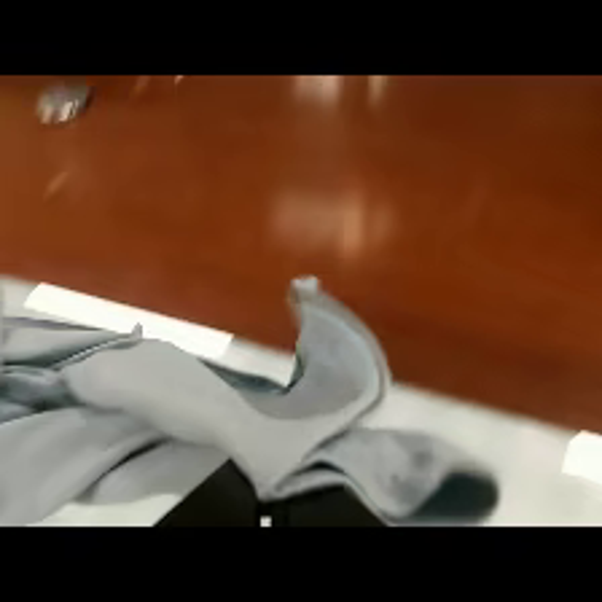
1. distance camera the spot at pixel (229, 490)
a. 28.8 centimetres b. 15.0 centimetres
b
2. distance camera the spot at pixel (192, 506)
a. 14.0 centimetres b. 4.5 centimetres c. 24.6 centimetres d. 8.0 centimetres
a
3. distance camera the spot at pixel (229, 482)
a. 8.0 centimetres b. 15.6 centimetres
b
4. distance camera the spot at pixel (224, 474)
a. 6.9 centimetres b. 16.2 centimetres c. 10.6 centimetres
b
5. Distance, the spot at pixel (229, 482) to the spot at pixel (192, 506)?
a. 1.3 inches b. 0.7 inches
b
